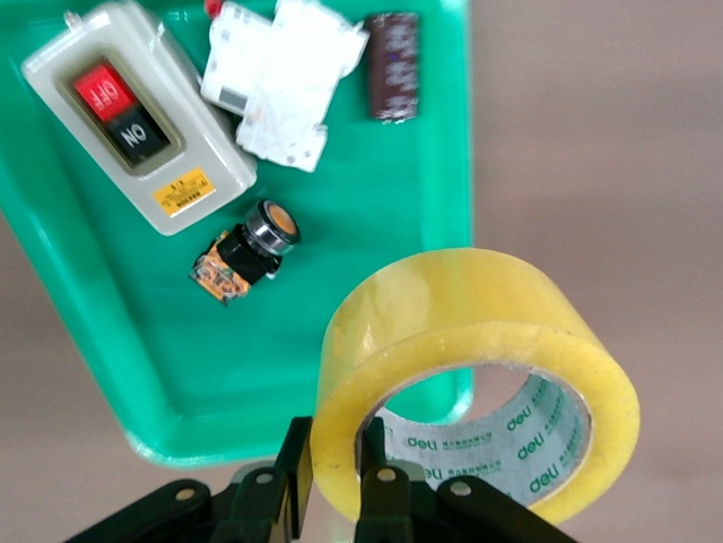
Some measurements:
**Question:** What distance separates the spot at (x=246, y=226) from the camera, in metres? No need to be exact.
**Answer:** 0.26 metres

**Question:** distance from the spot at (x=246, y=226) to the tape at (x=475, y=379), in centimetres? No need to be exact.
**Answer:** 22 centimetres

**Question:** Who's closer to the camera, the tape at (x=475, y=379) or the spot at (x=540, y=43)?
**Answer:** The spot at (x=540, y=43)

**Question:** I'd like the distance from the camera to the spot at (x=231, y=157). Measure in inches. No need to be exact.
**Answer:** 9 inches

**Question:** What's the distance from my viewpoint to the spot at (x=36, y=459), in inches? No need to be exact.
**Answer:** 15 inches

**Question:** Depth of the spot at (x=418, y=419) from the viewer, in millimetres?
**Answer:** 361 millimetres

